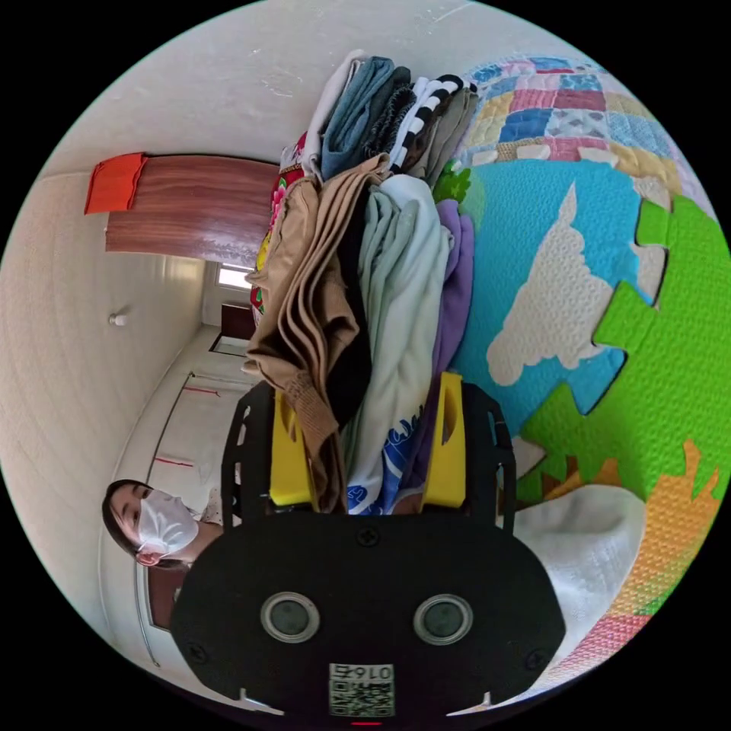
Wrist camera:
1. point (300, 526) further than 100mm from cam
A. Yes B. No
B
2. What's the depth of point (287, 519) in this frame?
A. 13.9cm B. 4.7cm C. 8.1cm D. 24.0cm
B
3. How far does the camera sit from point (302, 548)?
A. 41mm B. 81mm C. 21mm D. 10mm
A
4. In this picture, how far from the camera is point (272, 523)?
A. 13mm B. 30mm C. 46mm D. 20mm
C
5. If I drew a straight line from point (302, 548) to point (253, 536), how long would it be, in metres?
0.015m
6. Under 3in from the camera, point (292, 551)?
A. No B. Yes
B
